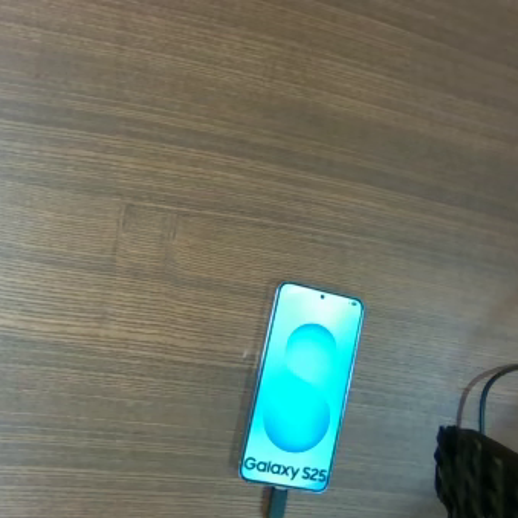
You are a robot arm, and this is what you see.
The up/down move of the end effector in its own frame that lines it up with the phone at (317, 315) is 12 cm down.
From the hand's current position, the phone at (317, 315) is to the right.
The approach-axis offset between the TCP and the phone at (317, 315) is 25 cm.
